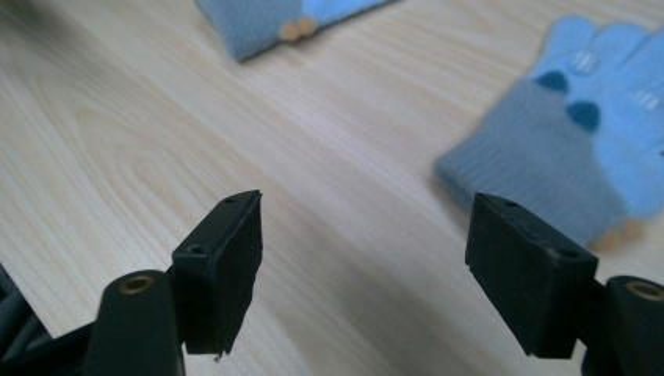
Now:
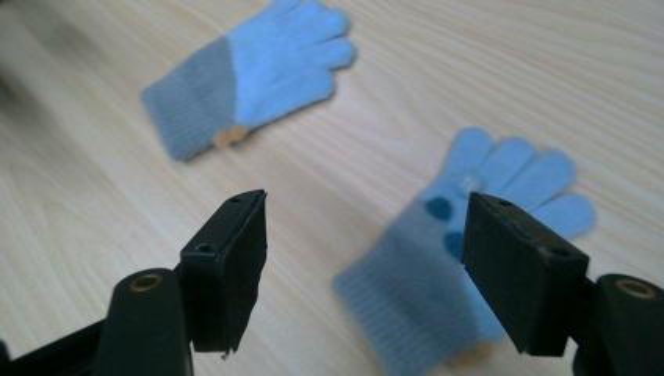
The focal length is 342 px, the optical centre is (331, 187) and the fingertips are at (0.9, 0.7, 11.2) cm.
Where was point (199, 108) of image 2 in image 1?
[262, 3]
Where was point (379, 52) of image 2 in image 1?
out of view
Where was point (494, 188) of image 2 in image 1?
[609, 66]
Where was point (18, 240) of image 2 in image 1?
[44, 149]
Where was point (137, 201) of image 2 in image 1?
[185, 103]
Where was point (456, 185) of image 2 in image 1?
[567, 62]
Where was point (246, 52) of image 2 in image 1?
out of view
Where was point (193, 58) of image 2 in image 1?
out of view
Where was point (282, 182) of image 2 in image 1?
[359, 78]
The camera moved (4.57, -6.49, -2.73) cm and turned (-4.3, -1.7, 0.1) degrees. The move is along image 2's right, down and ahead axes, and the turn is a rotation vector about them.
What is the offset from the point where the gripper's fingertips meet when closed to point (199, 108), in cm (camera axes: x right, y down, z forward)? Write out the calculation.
Match in image 1: (262, 3)
Lens distortion: small
Without the rotation = (262, 3) rotated by (4.3, 1.7, -0.1) degrees = (269, -30)
Parallax in y = -30 - 108 = -138 px
Pixels from centre = -30 - 187 = -217 px
Depth = (focal length × move down - pixels from centre × move ahead) / parallax = (342 × (-6.49) - (-217) × (-2.73)) / (-138) = (-2219.58 - 592.41) / (-138) = -2811.99 / (-138) = 20.4 cm
Right of the camera = (x - centre x) × depth / focal length = (199 - 331) × 20.4 / 342 = -7.9 cm
Down from the camera = (y - centre y) × depth / focal length = (108 - 187) × 20.4 / 342 = -4.7 cm
From the fingertips = (right, down, depth) - fingertips = (-7.9, -4.7, 20.4) - (0.9, 0.7, 11.2) = (-8.8, -5.4, 9.2) cm
Would closing now pinch that exact spot? no
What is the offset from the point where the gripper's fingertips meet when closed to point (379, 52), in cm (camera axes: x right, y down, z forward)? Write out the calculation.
Match in image 1: out of view, so can't triangulate
Estimated depth ≈ 21.2 cm
Right of the camera = (x - centre x) × depth / focal length = (379 - 331) × 21.2 / 342 = 3.0 cm
Down from the camera = (y - centre y) × depth / focal length = (52 - 187) × 21.2 / 342 = -8.4 cm
From the fingertips = (right, down, depth) - fingertips = (3.0, -8.4, 21.2) - (0.9, 0.7, 11.2) = (2.1, -9.1, 10.0) cm
Would closing now pinch that exact spot? no
